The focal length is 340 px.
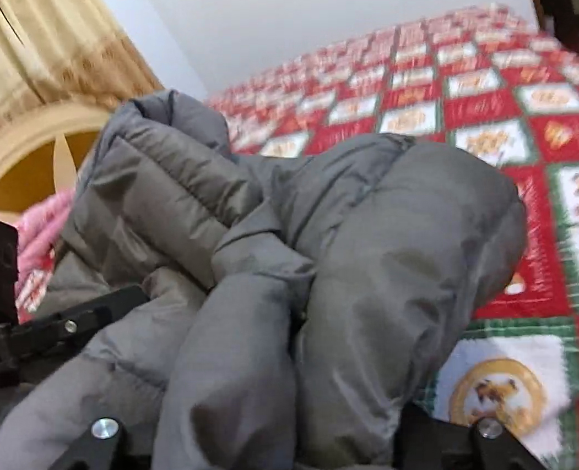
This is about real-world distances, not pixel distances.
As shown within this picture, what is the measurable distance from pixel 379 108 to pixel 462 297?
431 millimetres

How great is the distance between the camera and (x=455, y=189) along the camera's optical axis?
0.098 meters

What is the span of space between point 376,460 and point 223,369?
43 mm

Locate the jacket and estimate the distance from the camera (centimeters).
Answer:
(357, 274), 8.7 centimeters

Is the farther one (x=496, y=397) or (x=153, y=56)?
(x=153, y=56)

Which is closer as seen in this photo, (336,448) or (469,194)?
(336,448)

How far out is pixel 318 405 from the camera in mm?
75

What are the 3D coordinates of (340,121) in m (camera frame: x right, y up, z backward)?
(0.074, 0.167, -0.473)

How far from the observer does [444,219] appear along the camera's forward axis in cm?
9.2

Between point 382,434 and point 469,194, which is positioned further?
point 469,194

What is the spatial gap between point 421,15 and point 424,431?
220.3cm

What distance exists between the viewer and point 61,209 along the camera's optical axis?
0.967 metres

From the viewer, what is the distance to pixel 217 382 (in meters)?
0.067

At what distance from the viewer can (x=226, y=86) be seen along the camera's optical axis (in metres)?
2.412

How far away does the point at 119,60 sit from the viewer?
1.697m

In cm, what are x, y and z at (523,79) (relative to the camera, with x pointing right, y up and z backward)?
(31.8, 21.9, -34.5)

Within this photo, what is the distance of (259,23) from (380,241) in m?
2.393

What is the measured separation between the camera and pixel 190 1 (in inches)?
77.21
